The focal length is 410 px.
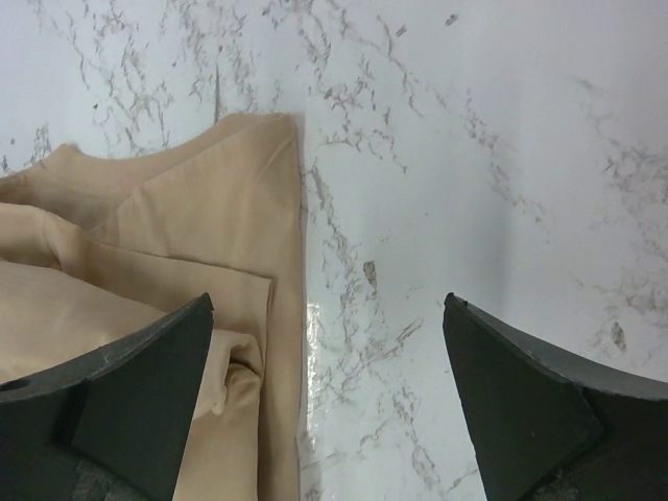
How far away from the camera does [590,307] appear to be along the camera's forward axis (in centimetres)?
20.4

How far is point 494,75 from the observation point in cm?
22.4

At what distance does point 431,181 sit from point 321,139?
0.07 meters

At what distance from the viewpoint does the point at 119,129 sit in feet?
0.96

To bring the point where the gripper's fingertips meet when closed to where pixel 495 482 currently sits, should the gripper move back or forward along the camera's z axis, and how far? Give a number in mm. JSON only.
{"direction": "back", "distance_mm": 45}

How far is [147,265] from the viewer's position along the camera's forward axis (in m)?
0.28

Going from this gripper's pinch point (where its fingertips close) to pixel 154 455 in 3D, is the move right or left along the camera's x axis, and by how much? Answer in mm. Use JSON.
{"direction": "left", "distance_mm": 43}

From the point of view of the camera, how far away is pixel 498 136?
221mm

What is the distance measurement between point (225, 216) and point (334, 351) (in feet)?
0.36

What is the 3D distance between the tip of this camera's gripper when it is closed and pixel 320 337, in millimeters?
98

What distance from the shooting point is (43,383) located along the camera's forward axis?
75 mm

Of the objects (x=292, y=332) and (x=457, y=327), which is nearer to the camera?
(x=457, y=327)

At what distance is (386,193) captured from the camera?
236mm

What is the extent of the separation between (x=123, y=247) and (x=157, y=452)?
0.22m

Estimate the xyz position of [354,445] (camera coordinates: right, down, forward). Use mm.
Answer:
(13, 111, 233)

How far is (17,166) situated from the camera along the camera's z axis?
1.049 feet

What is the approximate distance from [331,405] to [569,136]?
0.647 feet

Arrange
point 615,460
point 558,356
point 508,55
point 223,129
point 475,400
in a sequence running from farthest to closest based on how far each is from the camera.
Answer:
1. point 223,129
2. point 508,55
3. point 475,400
4. point 558,356
5. point 615,460

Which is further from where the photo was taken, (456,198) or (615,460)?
(456,198)

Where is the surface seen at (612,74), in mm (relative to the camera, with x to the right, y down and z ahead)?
(144, -91, 208)

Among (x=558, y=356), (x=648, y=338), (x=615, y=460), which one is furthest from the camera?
(x=648, y=338)

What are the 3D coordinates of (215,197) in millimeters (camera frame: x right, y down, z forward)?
(-77, -35, 268)

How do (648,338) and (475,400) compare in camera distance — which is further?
(648,338)

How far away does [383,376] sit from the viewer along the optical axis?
23.1 centimetres

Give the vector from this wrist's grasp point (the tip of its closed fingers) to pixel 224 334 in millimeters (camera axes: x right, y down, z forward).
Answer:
(-58, 25, 77)

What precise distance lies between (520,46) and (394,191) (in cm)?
10.4

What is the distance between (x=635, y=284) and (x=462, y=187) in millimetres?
96
